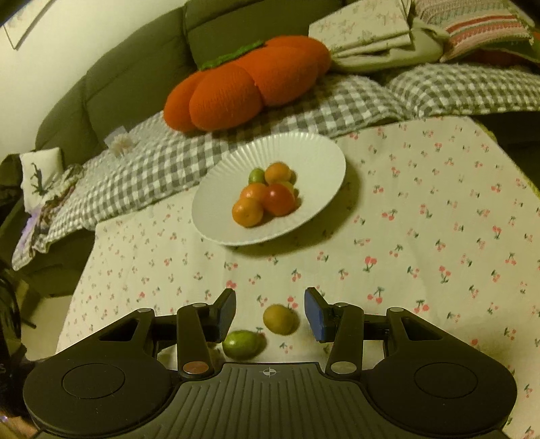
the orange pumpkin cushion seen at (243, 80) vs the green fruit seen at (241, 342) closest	The green fruit
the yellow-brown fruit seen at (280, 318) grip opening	1.2 inches
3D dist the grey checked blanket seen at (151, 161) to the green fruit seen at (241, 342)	16.4 inches
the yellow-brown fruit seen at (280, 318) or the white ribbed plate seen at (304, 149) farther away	The white ribbed plate
